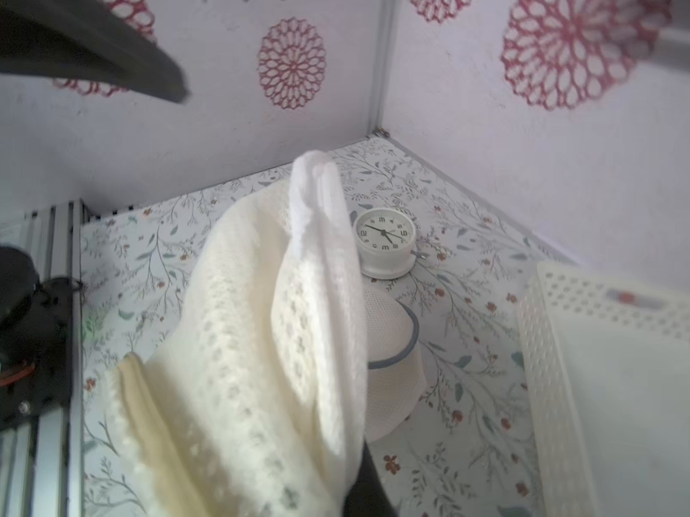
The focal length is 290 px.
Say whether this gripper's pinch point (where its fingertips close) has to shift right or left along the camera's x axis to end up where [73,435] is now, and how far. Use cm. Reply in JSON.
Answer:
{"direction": "left", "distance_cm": 29.7}

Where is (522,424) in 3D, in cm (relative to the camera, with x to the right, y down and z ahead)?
(20.2, 17.7, 34.8)

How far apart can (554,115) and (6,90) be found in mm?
890

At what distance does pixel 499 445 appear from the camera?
1.089ft

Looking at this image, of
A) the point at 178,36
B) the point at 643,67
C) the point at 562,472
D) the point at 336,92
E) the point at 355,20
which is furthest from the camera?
the point at 336,92

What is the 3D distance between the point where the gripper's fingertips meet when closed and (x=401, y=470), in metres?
0.272

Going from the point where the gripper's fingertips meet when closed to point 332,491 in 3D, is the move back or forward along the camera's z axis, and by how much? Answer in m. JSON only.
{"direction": "back", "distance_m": 0.036}

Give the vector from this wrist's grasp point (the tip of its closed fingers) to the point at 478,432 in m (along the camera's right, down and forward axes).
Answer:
(0.154, 0.134, 0.243)

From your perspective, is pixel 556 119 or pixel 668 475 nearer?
pixel 668 475

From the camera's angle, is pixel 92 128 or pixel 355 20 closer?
pixel 92 128

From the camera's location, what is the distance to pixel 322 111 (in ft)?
2.455

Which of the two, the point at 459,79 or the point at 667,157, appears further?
the point at 459,79

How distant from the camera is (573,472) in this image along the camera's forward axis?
266 millimetres

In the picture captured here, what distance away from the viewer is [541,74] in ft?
1.642

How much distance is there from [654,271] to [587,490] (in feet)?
1.314

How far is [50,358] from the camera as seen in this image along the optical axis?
342mm

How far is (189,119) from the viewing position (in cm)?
58.4

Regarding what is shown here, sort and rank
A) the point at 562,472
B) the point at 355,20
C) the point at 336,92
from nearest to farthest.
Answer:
the point at 562,472
the point at 355,20
the point at 336,92

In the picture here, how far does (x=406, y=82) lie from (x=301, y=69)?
0.856 ft

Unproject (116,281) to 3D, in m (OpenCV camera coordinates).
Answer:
(-0.364, 0.035, 0.435)

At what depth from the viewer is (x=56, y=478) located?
0.279 m

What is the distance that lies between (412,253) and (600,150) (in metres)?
0.332

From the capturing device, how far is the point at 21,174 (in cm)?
48.2

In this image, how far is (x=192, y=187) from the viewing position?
0.669 metres

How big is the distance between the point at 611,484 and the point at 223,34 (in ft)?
2.695

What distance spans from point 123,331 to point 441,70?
0.747 m

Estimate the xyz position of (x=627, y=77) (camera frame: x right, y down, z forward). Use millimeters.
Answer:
(393, -237, 426)
